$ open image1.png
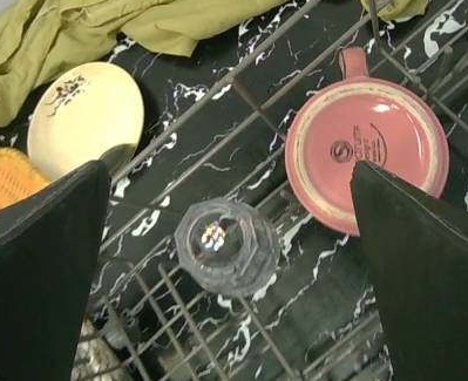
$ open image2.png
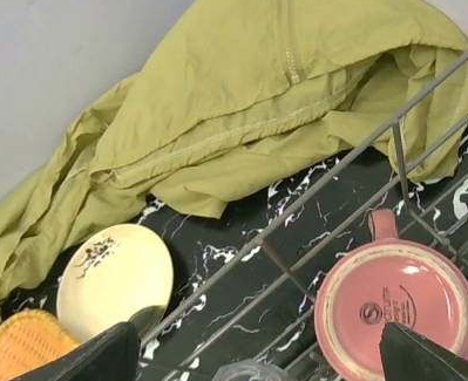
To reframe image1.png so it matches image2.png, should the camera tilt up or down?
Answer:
up
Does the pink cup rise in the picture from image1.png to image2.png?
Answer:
no
